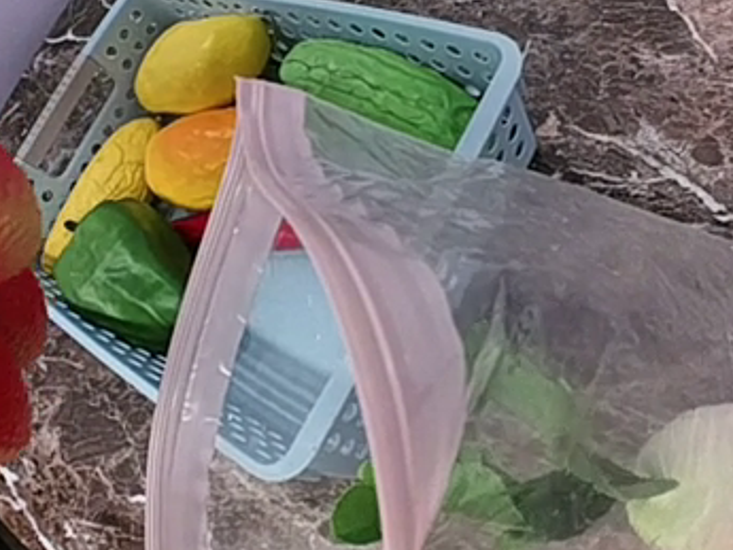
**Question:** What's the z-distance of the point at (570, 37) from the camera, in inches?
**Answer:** It's about 15.0 inches away.

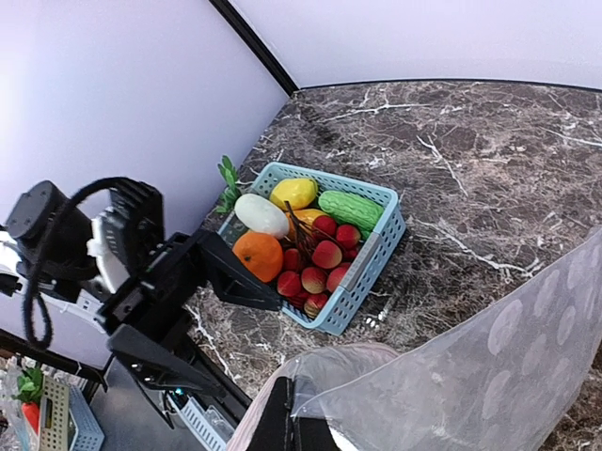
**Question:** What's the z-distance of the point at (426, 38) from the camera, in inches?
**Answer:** It's about 21.1 inches away.

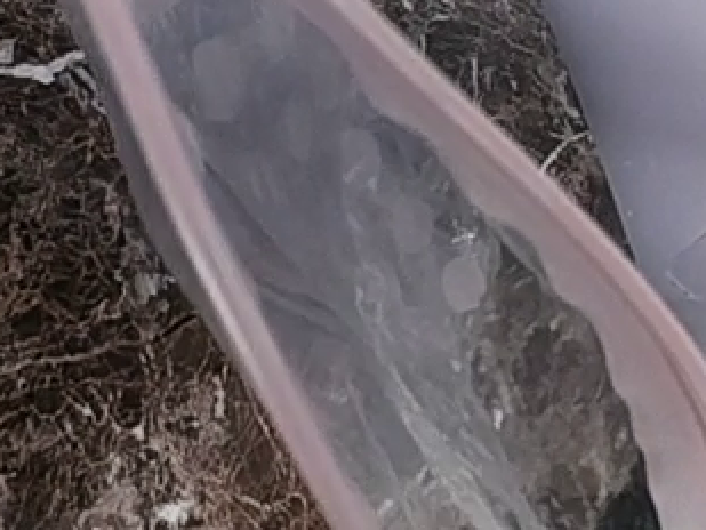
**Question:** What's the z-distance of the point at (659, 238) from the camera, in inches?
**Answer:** It's about 25.9 inches away.

